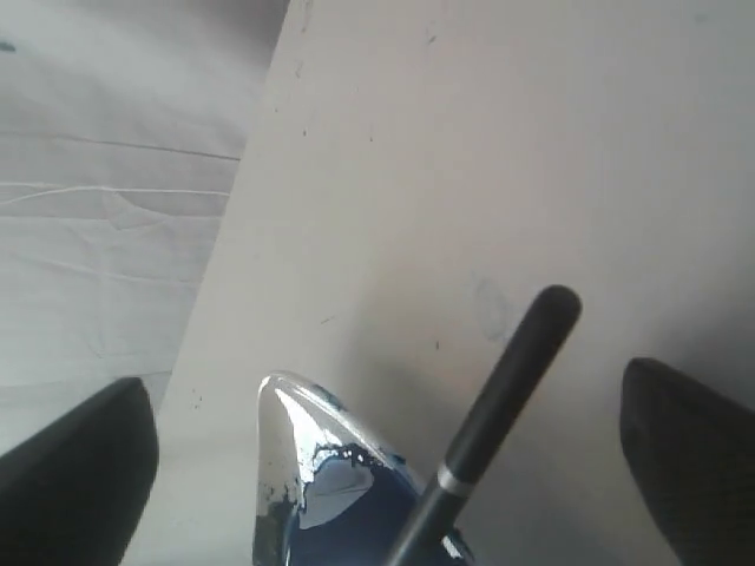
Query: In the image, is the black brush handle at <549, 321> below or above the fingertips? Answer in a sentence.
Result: The black brush handle at <549, 321> appears above the fingertips in the image.
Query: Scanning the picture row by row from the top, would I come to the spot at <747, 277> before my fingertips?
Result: Yes.
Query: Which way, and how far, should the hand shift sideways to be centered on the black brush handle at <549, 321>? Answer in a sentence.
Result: Measured sideways from the fingers, the position of the black brush handle at <549, 321> is 3.0 centimetres right.
